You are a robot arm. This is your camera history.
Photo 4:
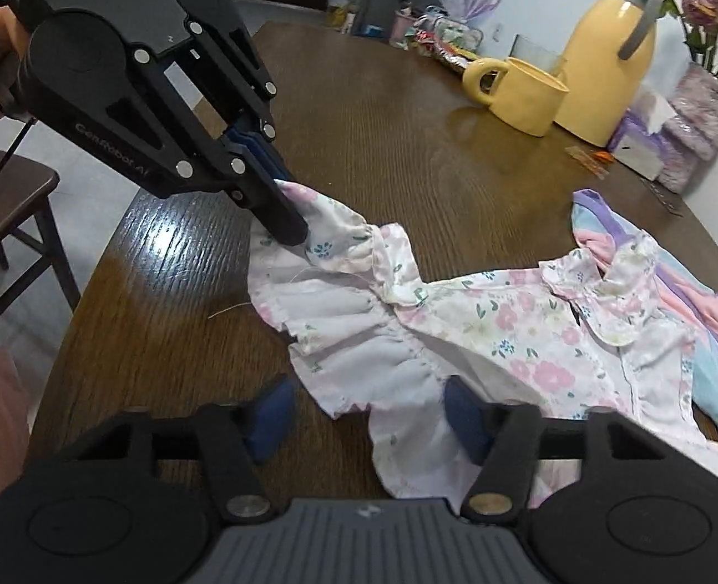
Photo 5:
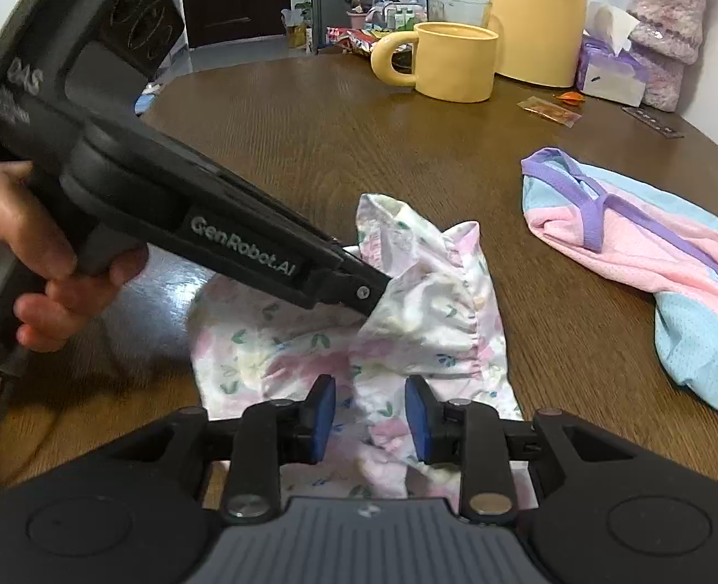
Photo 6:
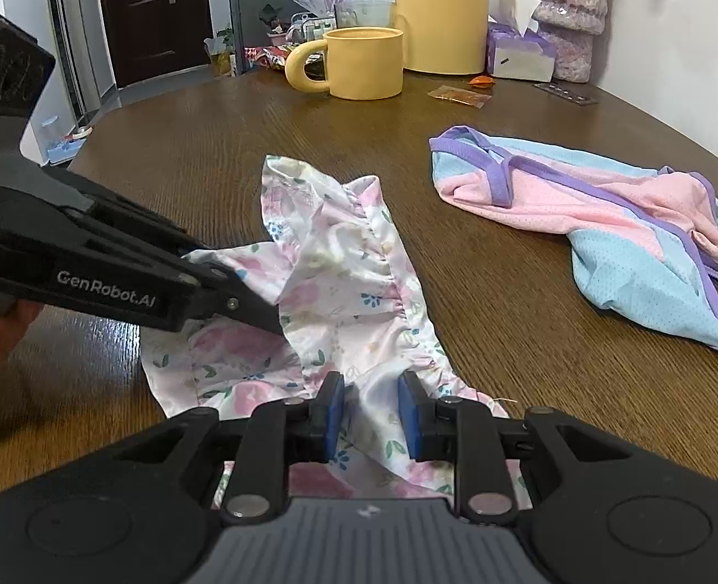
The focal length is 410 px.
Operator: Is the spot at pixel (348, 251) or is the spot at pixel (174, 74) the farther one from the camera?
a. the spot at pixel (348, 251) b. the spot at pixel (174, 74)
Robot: b
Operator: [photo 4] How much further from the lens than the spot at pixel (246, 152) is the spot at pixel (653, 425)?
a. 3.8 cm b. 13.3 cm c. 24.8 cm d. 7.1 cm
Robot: a
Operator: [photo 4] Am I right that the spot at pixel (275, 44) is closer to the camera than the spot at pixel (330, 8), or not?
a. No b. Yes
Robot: b
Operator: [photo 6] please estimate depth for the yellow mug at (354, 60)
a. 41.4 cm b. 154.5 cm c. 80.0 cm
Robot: a
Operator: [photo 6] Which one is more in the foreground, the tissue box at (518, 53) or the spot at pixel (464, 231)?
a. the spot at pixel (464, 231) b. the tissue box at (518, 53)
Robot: a
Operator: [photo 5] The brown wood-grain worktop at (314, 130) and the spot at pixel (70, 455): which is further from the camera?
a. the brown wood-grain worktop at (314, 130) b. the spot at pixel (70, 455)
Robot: a
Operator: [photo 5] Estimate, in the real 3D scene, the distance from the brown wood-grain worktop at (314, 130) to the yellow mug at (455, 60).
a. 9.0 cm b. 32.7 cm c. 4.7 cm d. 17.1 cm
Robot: d
